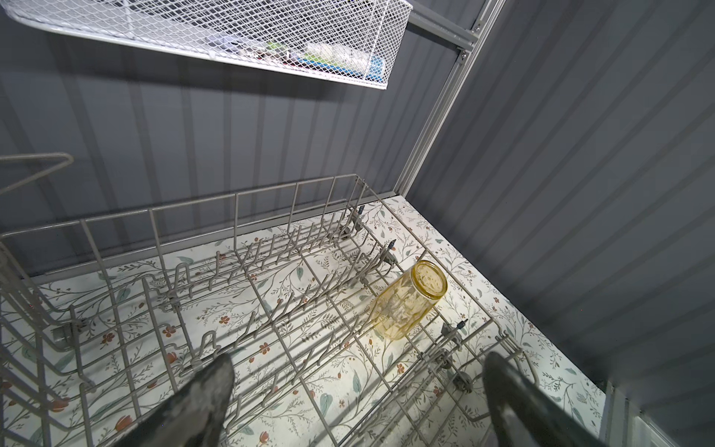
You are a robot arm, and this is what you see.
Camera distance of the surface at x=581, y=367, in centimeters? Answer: I'd say 63 cm.
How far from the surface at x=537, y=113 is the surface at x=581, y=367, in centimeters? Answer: The distance is about 61 cm.
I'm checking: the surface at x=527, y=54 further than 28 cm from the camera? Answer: yes
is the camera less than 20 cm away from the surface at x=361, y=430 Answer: no
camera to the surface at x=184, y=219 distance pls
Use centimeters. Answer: Estimated at 48 cm.
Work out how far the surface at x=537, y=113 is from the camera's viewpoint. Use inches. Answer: 23 in, roughly.
